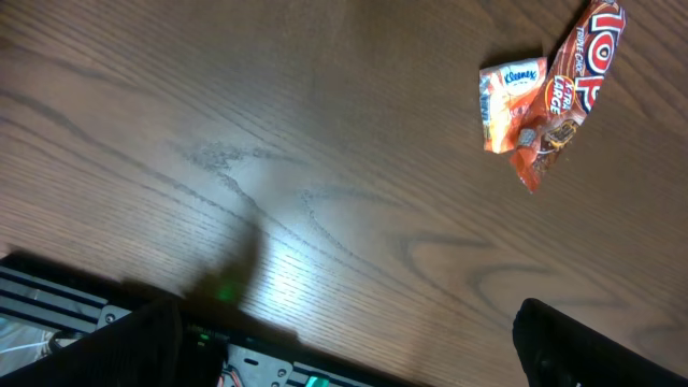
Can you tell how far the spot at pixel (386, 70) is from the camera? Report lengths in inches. Close to 12.2 in.
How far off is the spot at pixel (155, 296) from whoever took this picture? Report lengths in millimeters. Around 370 mm.
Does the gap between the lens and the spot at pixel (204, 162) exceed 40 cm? Nope.
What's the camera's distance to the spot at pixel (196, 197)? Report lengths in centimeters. About 33.7 cm from the camera.
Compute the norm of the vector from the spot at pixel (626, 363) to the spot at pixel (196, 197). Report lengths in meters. Close to 0.339 m.
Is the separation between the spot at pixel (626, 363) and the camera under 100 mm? Yep.
